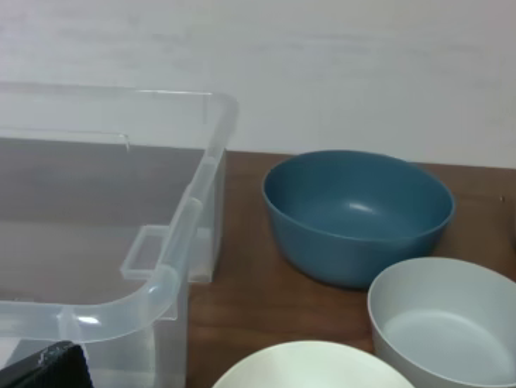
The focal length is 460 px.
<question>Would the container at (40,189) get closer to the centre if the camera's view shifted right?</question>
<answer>no</answer>
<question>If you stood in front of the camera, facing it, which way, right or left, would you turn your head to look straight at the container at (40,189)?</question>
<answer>right</answer>
